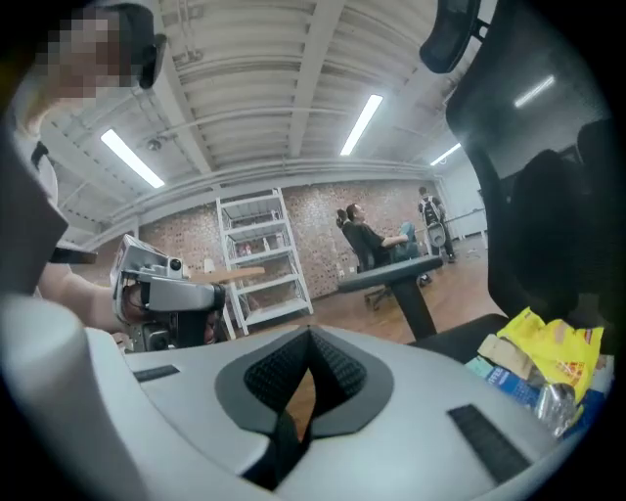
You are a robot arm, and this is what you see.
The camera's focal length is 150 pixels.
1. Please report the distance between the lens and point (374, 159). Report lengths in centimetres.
331
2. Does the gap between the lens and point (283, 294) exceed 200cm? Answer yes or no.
Yes
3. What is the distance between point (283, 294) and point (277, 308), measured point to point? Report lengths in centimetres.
36
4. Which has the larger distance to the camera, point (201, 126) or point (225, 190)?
point (225, 190)
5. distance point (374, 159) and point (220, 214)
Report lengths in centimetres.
378
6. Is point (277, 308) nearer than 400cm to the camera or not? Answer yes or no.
Yes
